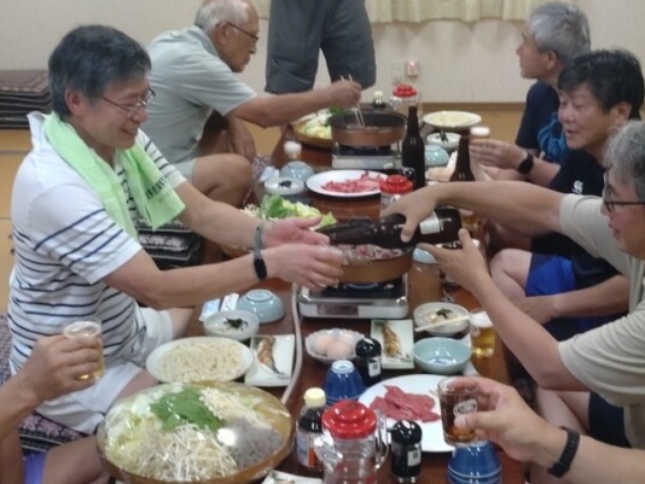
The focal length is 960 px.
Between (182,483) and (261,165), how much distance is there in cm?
292

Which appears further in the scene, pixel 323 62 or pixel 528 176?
pixel 323 62

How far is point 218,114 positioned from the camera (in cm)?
398

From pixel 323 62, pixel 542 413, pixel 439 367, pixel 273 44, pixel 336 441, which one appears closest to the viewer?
pixel 336 441

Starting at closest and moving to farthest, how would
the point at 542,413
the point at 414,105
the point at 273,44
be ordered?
1. the point at 542,413
2. the point at 414,105
3. the point at 273,44

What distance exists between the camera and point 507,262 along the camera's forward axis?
3.10m

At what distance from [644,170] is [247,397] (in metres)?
0.87

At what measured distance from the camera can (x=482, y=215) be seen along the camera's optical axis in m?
2.75

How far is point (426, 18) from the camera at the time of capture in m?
5.82

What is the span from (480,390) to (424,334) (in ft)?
1.45

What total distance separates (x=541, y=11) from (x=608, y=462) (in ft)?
6.71

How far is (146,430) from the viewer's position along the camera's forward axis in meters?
1.69

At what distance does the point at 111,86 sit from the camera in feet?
7.03

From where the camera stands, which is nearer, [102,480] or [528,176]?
[102,480]

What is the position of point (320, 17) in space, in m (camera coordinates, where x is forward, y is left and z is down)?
(4.59, 0.01, -1.08)

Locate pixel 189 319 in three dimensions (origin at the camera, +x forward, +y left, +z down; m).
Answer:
(2.35, 0.33, 0.19)

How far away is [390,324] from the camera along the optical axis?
215 cm

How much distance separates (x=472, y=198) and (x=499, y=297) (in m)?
0.70

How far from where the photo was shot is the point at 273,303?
2241 mm

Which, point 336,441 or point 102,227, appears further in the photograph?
point 102,227

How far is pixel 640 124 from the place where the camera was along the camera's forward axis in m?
1.92

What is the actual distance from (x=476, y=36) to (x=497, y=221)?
11.2ft

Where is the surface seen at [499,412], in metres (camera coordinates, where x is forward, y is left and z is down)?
(1.63, -0.30, 0.29)
